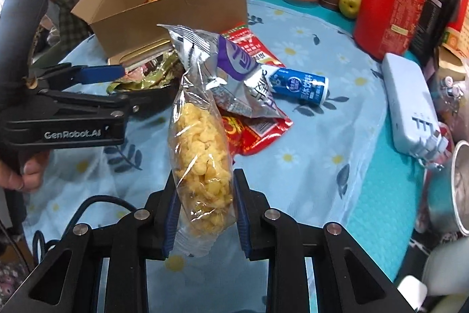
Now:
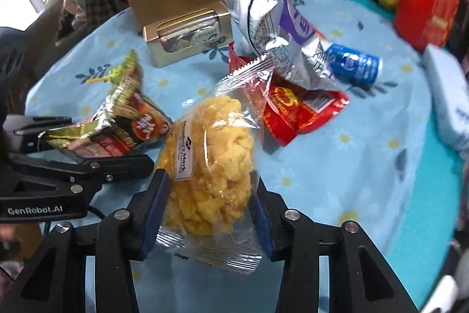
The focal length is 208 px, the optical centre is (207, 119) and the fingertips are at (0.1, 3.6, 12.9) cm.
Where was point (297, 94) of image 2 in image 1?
[241, 121]
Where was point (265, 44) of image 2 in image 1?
[205, 85]
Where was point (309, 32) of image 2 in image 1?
[250, 66]
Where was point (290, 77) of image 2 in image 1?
[232, 108]
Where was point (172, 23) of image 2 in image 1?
[133, 55]
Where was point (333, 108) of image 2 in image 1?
[277, 131]
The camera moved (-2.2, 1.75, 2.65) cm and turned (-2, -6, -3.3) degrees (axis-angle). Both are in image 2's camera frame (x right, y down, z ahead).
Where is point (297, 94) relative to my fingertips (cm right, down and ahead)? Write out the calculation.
In image 1: (241, 121)
Lens distortion: too large to triangulate
Depth by eye ~ 16.0 cm
Right of the camera ~ 7.5 cm
Down from the camera ~ -2.1 cm
Offset = (right, down, depth) - fingertips = (7.5, -2.1, 16.0) - (0.1, 3.6, 12.9) = (7.4, -5.7, 3.1) cm
Between the fingers? no
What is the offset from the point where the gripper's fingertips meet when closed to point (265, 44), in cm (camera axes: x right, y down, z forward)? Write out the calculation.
In image 1: (205, 85)
Lens distortion: too large to triangulate
Depth by eye ~ 12.0 cm
Right of the camera ~ 3.6 cm
Down from the camera ~ -4.7 cm
Offset = (right, down, depth) - fingertips = (3.6, -4.7, 12.0) - (0.1, 3.6, 12.9) = (3.5, -8.3, -0.9) cm
Between the fingers? no
